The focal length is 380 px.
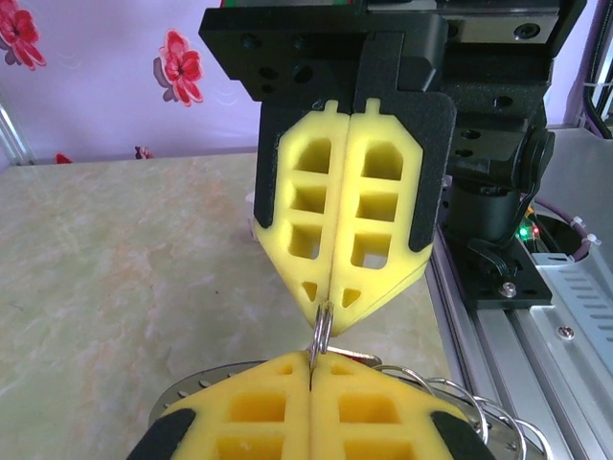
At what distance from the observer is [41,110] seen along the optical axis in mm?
697

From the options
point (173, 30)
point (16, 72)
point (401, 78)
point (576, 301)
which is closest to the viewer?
point (401, 78)

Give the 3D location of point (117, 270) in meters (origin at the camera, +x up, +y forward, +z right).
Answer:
(-0.044, 0.405, -0.205)

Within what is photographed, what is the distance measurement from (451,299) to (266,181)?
0.265 meters

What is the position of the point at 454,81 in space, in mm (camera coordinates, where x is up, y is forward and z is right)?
(47, 118, 47)

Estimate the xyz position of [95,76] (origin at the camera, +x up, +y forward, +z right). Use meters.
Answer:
(0.269, 0.654, -0.371)

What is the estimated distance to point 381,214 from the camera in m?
0.108

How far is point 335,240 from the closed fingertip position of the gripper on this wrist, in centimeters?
2.9

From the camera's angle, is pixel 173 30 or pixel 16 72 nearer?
pixel 173 30

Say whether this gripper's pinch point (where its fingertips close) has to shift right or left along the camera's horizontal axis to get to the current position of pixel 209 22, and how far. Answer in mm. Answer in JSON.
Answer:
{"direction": "left", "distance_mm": 30}

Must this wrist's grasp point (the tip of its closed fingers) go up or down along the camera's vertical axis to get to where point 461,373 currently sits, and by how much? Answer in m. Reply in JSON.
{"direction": "down", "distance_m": 0.075}

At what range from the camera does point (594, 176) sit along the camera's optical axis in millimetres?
477

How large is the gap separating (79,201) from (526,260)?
0.582 meters

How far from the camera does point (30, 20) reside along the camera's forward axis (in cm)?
61.3

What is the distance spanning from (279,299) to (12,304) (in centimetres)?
27.1

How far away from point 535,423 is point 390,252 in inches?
8.51

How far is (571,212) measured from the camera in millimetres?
417

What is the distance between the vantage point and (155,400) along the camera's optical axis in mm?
271

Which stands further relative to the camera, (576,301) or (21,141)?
(21,141)

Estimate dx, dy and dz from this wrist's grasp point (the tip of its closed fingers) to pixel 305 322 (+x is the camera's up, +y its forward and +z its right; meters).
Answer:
(-0.049, 0.226, -0.002)

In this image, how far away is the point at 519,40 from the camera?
103 millimetres

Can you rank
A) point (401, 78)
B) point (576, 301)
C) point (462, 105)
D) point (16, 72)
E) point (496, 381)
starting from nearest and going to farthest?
point (401, 78) < point (462, 105) < point (496, 381) < point (576, 301) < point (16, 72)

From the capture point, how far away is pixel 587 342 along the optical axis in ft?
0.907

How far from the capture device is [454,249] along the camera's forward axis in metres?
0.362

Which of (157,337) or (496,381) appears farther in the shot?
(157,337)

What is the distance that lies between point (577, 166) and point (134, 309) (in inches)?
22.46

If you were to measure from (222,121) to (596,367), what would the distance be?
623 millimetres
